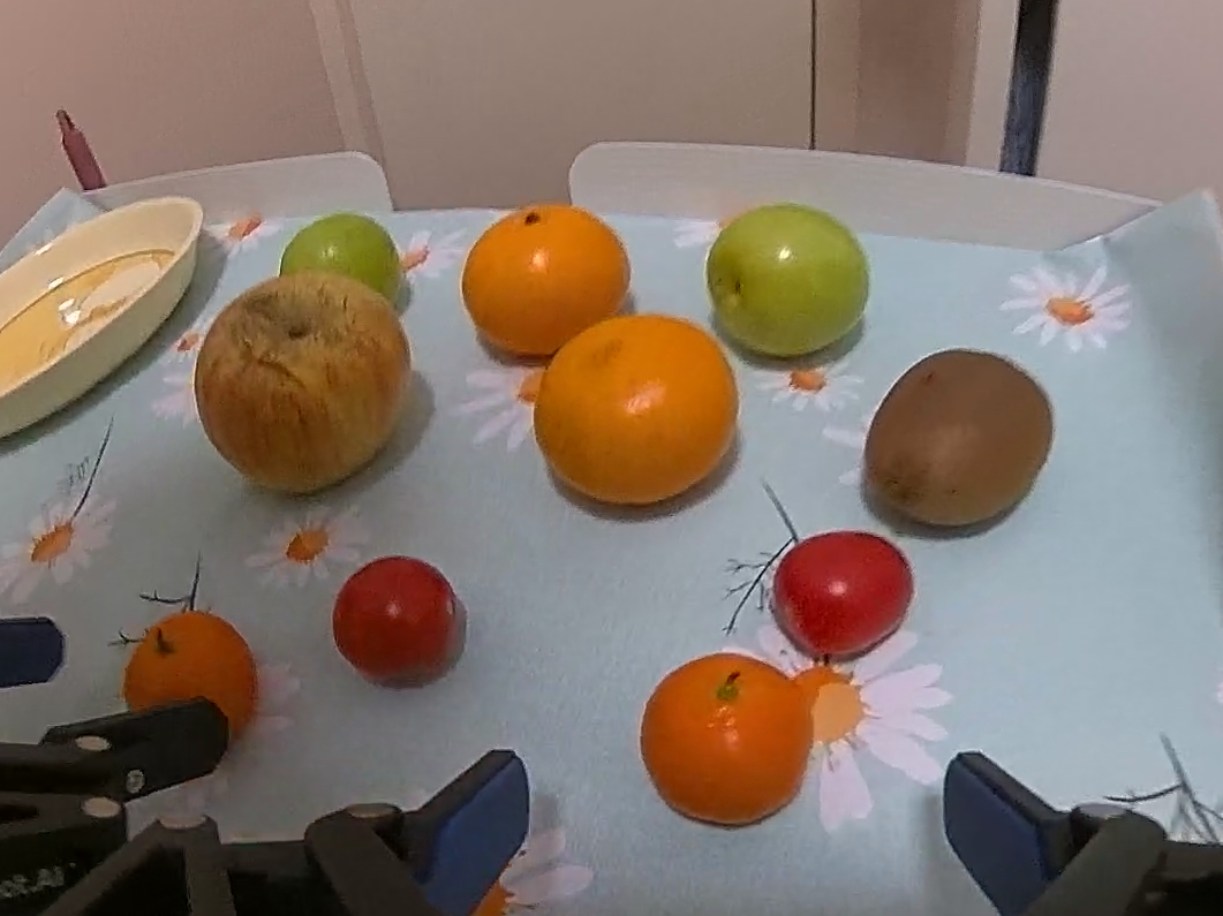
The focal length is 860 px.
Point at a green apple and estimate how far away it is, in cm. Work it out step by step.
Pixel: (789, 278)
Opposite edges: (707, 288), (868, 274)
Size in the image = sqrt((868 - 707)^2 + (288 - 274)^2) = 162 px
Physical size ≈ 5.5 cm
Depth = focal length * physical size / size in the image = 860 * 5.5 / 162 = 29.2 cm
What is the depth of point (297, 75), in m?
1.112
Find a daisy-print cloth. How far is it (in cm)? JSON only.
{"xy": [1067, 593], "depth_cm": 22.4}
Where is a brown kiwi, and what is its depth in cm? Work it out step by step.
Pixel: (958, 437)
Opposite edges: (869, 425), (1048, 456)
Size in the image = sqrt((1048 - 869)^2 + (456 - 425)^2) = 182 px
Physical size ≈ 5.1 cm
Depth = focal length * physical size / size in the image = 860 * 5.1 / 182 = 24.1 cm
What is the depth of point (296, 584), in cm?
23.5
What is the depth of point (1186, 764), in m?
0.187
